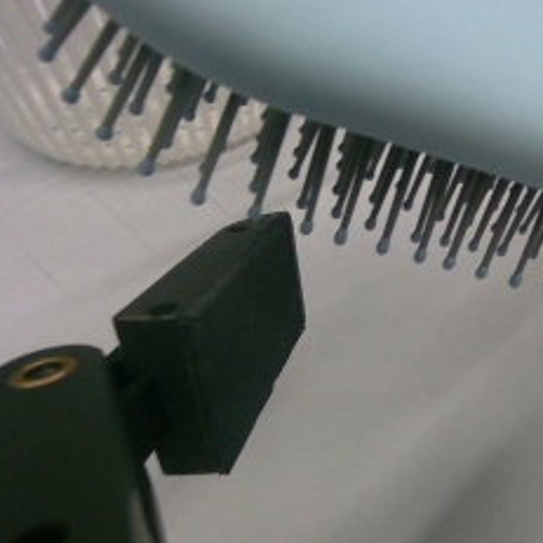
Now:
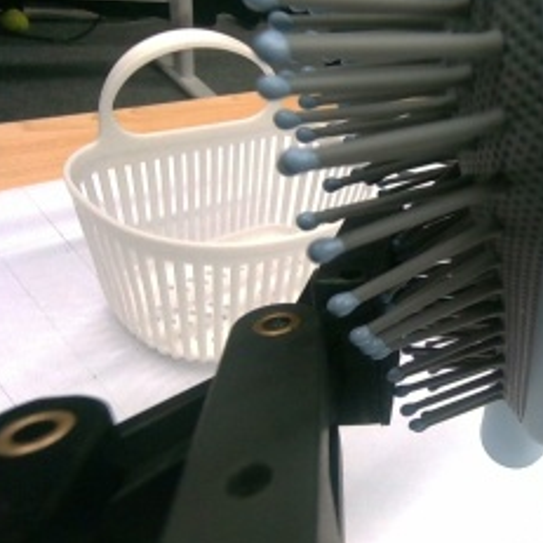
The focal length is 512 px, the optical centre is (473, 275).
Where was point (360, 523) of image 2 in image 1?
[317, 338]
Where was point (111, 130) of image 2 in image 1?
out of view
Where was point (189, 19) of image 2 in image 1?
out of view
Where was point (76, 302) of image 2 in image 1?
out of view
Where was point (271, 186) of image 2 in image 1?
out of view
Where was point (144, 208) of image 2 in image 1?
out of view
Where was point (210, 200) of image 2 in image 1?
out of view
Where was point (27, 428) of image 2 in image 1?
on the gripper
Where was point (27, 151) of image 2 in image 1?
out of view
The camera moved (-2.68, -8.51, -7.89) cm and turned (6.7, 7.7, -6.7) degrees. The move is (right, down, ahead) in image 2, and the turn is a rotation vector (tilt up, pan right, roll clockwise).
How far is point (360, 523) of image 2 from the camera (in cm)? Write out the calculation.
Same point in image 1: (317, 338)
Lens distortion: small
Corrected for the turn = (317, 338) rotated by (-6.7, -7.7, 6.7) degrees = (224, 381)
Disparity in y = 381 - 523 = -142 px
Pixels from centre = 381 - 275 = 106 px
Depth = (focal length * move down - pixels from centre * move ahead) / disparity = (512 * (-8.51) - 106 * (-7.89)) / (-142) = (-4357.12 - (-836.34)) / (-142) = -3520.78 / (-142) = 24.8 cm
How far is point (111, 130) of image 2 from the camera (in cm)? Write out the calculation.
Same point in image 1: out of view, so can't triangulate
Estimated depth ≈ 23.0 cm
